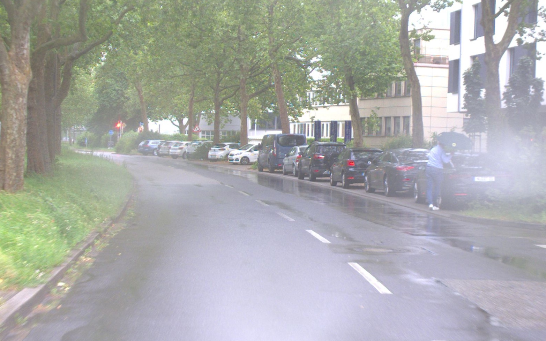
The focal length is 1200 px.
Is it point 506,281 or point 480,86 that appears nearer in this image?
point 506,281

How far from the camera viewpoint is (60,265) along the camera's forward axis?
13183mm

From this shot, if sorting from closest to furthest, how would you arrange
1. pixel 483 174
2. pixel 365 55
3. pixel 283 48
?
pixel 483 174 → pixel 365 55 → pixel 283 48

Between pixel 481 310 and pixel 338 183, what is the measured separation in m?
33.1

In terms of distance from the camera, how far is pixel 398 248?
1749 centimetres

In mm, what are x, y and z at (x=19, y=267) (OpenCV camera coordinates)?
(-2490, 948, 11759)

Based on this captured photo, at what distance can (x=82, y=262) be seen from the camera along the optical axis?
14.2 meters

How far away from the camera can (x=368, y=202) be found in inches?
1631

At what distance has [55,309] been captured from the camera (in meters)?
11.0

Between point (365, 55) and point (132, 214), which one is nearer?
point (132, 214)

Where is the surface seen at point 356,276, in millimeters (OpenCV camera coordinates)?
(964, 1208, 13754)

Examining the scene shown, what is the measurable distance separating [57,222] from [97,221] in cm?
185

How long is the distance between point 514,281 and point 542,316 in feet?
8.56

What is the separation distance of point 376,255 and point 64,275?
5.20 metres

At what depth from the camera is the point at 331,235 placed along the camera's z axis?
19525 mm

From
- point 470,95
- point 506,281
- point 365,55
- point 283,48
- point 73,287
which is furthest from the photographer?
point 470,95

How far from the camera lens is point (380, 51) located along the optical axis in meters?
55.6

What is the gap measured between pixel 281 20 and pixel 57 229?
53296mm

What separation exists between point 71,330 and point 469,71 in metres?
65.2

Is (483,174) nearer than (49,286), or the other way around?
(49,286)

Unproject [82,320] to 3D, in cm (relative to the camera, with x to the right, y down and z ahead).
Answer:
(-164, 129, 1034)

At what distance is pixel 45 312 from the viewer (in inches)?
431

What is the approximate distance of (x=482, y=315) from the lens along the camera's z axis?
10919 millimetres
